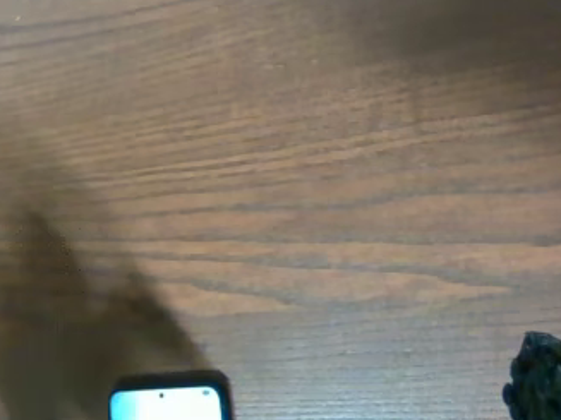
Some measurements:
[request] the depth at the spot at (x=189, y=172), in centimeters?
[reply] It's 33.6 centimetres away.
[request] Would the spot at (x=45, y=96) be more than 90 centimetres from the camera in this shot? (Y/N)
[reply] N
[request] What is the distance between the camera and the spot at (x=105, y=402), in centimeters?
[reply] Depth: 33.3 centimetres.
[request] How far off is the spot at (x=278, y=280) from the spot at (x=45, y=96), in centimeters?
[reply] My estimate is 21.2 centimetres.
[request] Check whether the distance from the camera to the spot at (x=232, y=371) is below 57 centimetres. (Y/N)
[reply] Y
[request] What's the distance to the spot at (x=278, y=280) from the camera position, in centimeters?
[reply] The depth is 31.3 centimetres.
